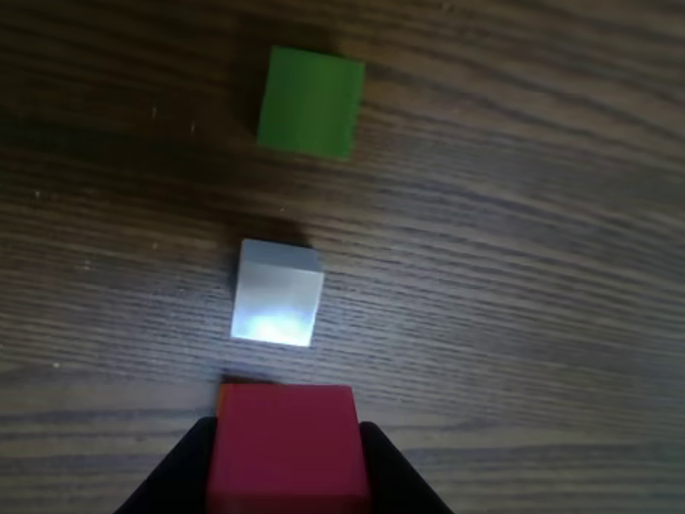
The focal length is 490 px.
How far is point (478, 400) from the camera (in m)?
0.20
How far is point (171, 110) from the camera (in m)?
0.16
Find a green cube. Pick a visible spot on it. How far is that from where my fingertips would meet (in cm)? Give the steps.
Where the fingertips would meet: pixel (281, 450), depth ≈ 9.6 cm
Green cube: pixel (315, 81), depth ≈ 13.2 cm
Forward = object depth - fingertip depth = 13.2 - 9.6 = 3.6 cm
Right of the fingertips ≈ 0.9 cm
Down from the fingertips ≈ -8.7 cm
Distance = √(forward² + right² + down²) = √(3.6² + 0.9² + (-8.7)²) = 9.5 cm
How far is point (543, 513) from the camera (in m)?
0.22
